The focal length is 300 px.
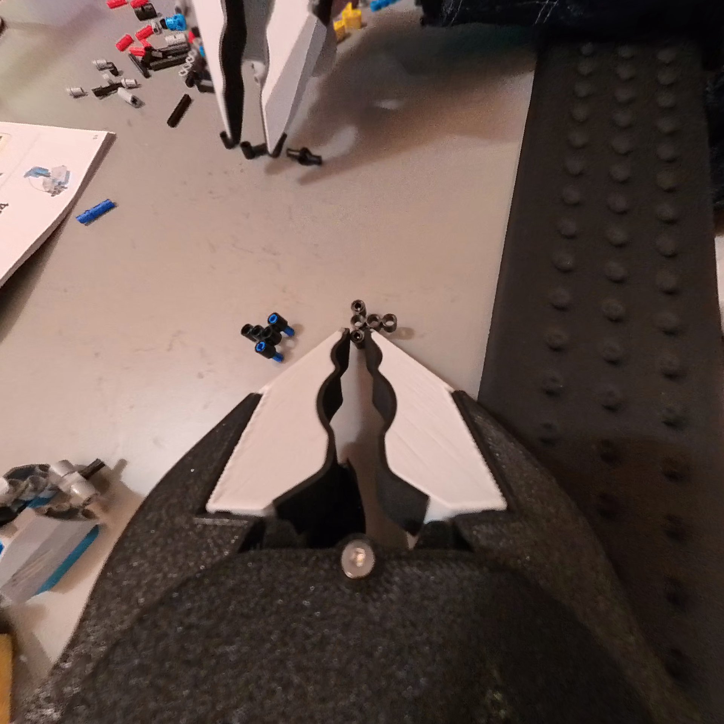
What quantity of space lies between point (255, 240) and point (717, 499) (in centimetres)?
25.3

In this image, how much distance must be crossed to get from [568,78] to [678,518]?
0.842 feet

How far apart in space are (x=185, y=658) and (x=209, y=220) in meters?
0.219

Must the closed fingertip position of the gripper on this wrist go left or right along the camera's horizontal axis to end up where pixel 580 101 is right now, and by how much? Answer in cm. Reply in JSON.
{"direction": "right", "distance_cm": 13.5}

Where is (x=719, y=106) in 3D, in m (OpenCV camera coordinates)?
(0.207, -0.148, 0.176)

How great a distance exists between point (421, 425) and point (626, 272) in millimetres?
145

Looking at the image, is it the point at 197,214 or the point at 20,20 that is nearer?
the point at 197,214

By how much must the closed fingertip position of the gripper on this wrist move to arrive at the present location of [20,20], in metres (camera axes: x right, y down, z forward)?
(-0.315, -0.300, 0.127)

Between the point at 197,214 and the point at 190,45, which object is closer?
the point at 197,214

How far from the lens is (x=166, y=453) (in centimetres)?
15.3

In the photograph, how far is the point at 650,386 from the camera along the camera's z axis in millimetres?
132

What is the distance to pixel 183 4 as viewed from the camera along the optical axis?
0.268m

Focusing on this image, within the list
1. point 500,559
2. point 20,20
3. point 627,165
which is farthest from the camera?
point 20,20

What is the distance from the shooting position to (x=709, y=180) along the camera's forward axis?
0.536 ft

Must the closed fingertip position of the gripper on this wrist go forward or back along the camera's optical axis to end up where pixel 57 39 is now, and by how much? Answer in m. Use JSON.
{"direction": "forward", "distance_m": 0.115}

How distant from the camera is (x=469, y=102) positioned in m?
0.219

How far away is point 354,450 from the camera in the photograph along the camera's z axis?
149 millimetres

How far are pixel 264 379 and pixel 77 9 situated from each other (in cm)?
41.3

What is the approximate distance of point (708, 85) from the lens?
0.180m

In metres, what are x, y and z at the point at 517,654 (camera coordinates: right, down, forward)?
(0.021, 0.040, 0.042)

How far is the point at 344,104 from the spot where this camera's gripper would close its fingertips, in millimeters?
192

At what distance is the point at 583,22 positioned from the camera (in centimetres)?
19.9

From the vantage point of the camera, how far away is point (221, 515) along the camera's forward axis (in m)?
0.062

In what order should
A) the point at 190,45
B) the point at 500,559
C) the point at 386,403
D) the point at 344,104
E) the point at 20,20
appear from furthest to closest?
the point at 20,20 > the point at 190,45 > the point at 344,104 > the point at 386,403 > the point at 500,559

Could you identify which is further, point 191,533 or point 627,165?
point 627,165

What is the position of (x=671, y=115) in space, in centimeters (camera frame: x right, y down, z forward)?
(18.2, -14.5, 17.9)

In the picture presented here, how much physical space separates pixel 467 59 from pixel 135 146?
0.258 m
